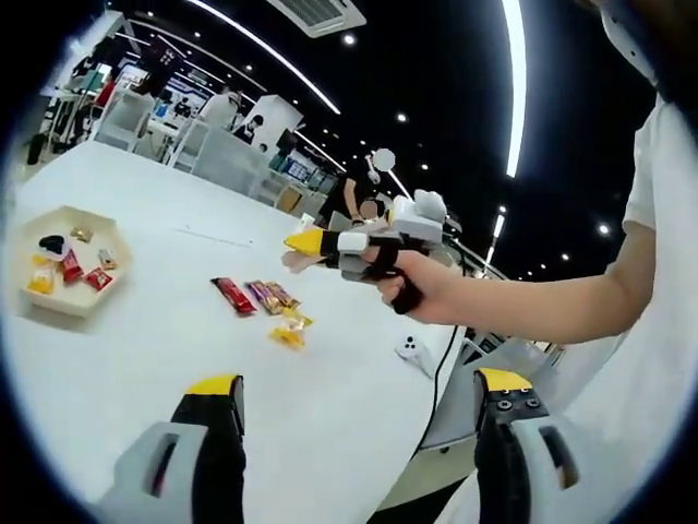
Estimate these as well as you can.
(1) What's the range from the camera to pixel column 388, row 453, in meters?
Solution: 0.225 m.
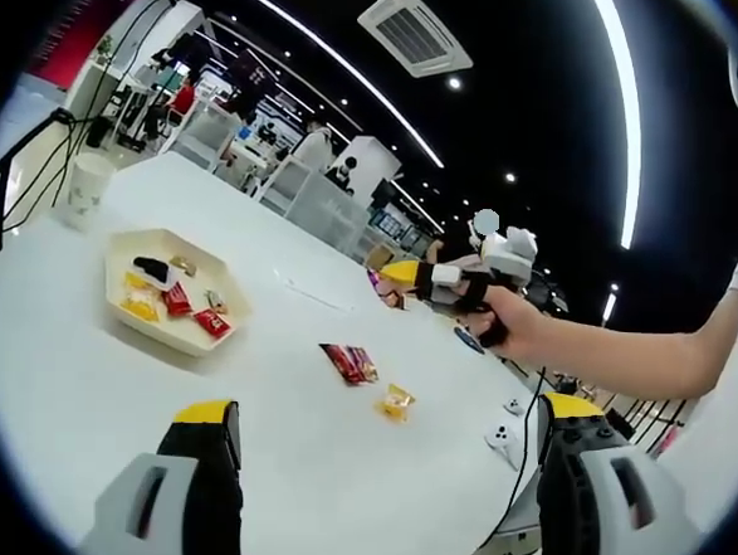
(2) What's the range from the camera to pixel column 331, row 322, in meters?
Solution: 0.544 m.
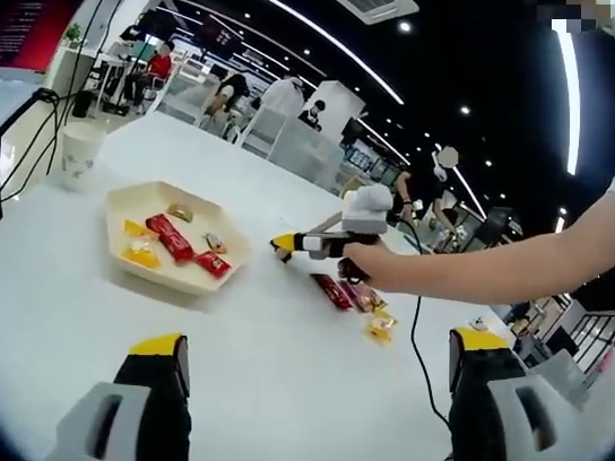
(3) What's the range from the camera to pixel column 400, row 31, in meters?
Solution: 2.184 m.
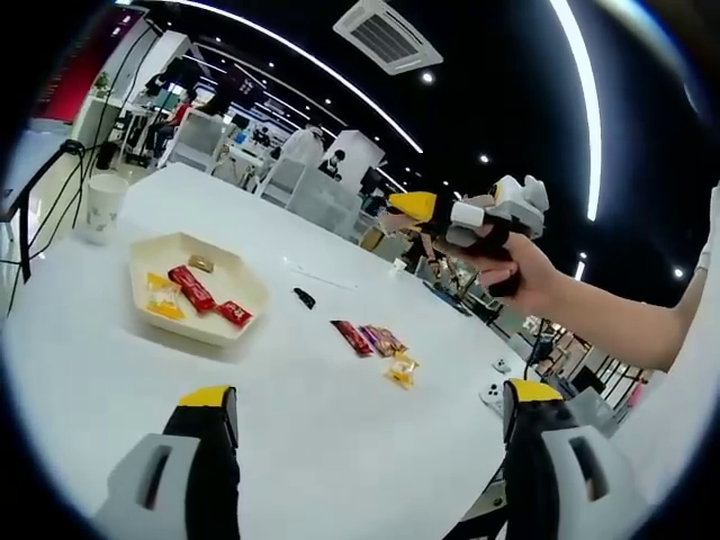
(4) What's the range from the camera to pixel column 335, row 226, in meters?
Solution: 1.317 m.
